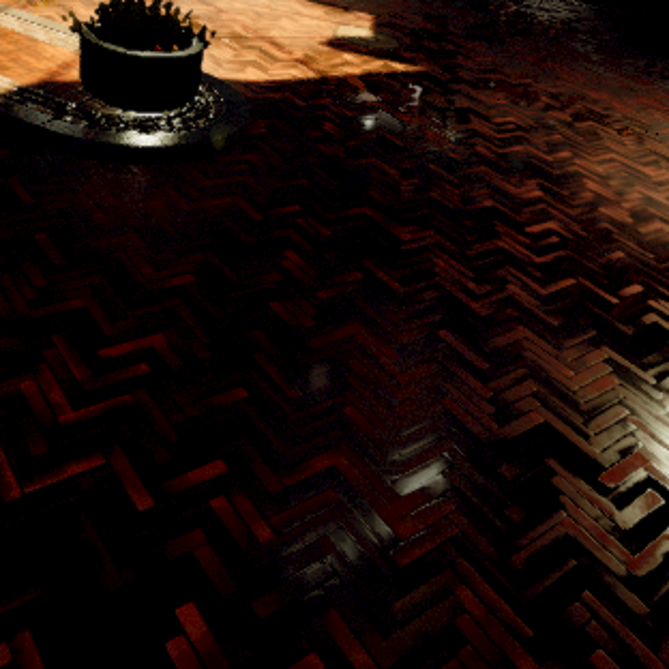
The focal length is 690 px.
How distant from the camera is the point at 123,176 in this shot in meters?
4.79

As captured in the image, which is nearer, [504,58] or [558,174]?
[558,174]

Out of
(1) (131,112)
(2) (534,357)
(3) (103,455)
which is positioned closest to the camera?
(3) (103,455)

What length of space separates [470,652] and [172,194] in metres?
3.38

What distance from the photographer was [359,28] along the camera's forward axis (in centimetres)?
959

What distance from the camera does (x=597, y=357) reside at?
4347mm

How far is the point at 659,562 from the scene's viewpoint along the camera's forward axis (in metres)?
3.24

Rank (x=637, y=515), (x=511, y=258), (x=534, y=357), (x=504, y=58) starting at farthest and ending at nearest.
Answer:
(x=504, y=58) > (x=511, y=258) > (x=534, y=357) > (x=637, y=515)

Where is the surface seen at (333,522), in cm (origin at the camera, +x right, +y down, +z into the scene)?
(-2, 75, 297)

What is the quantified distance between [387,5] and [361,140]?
6.39 m

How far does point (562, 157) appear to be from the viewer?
700cm

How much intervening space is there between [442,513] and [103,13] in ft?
14.8

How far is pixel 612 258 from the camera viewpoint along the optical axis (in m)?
5.44

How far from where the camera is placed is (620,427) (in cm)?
389

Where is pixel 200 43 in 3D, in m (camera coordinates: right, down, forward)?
(-1.14, -2.47, 5.46)

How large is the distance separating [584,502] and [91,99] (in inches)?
184

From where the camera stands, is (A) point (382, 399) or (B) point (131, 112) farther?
(B) point (131, 112)

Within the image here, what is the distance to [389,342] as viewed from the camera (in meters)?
3.99

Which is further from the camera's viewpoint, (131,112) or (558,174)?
(558,174)

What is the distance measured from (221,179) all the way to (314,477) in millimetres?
2779

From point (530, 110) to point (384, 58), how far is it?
1964 millimetres

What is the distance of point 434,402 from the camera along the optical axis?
3693 millimetres

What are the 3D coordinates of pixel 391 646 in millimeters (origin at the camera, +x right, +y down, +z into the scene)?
(181, 1077, 2635)
